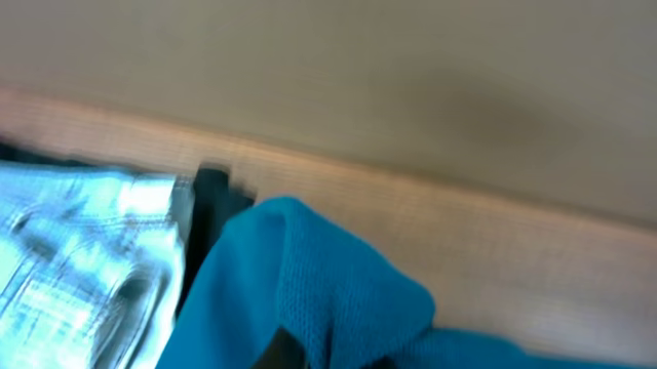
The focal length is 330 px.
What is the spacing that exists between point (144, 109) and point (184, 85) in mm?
73

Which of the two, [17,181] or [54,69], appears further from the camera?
[54,69]

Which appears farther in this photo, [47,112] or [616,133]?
[47,112]

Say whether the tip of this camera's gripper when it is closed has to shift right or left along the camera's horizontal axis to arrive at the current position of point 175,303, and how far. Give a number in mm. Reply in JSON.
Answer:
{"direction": "left", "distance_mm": 97}

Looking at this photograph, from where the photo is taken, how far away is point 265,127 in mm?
317

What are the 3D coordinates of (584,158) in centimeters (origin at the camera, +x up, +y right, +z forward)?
(2.3, 21.4, 27.5)

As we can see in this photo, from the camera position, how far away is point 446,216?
1.092 feet

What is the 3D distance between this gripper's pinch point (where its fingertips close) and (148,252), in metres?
0.161

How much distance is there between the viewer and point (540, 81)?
0.215 meters

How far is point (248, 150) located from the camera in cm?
34.1

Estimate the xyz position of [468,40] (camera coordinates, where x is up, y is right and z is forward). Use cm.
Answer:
(8.7, 8.3, 19.7)

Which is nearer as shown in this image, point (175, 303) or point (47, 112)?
point (175, 303)

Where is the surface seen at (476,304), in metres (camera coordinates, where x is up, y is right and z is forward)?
(-0.107, 0.132, 0.297)

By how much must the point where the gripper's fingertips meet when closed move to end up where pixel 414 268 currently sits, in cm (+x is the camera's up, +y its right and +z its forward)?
(-4.2, 7.9, 21.0)

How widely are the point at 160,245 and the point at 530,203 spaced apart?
1.154 ft

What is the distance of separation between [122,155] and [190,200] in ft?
0.441

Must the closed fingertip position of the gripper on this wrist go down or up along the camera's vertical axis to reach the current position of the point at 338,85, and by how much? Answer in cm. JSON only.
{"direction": "up", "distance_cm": 10.9}

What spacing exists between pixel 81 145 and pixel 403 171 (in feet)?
1.058

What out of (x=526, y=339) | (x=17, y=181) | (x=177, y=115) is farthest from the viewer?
(x=177, y=115)

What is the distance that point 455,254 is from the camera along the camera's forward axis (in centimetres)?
31.6

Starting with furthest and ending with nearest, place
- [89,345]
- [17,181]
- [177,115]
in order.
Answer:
[177,115] → [17,181] → [89,345]

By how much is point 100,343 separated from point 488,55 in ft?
0.919

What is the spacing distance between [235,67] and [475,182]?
10.01 inches

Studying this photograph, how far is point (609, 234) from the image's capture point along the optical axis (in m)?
0.346

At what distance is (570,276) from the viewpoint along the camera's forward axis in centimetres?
31.9

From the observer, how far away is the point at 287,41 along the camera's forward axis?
0.221 meters

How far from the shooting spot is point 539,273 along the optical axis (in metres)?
0.317
